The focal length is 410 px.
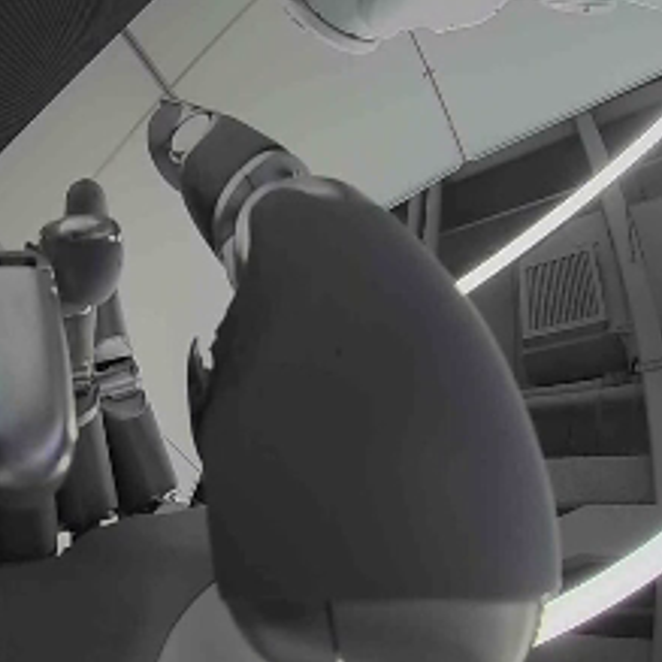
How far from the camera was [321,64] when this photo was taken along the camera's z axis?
1.591m

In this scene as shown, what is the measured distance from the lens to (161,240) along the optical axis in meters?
1.549

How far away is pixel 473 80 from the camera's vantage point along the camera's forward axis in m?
1.564

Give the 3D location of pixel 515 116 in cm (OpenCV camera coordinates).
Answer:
(81.8, -67.7, 160.9)

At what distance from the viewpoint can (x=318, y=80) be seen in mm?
1615

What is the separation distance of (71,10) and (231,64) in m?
1.252

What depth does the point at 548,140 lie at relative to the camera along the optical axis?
3.125 metres

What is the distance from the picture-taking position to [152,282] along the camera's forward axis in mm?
1544

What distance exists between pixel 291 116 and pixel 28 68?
1.306 metres

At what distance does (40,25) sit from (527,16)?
5.578 feet

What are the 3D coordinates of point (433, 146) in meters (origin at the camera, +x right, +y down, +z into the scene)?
(0.466, -0.609, 1.712)

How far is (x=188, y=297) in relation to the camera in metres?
1.570

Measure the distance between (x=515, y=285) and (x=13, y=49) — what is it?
3.064 meters

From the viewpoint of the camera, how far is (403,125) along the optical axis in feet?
5.499

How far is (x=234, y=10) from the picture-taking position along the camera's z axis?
59.18 inches

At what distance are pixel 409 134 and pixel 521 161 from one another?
208.2cm

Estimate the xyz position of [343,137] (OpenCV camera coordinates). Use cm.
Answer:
(7.5, -65.7, 171.5)

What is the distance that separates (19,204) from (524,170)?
351.5 cm
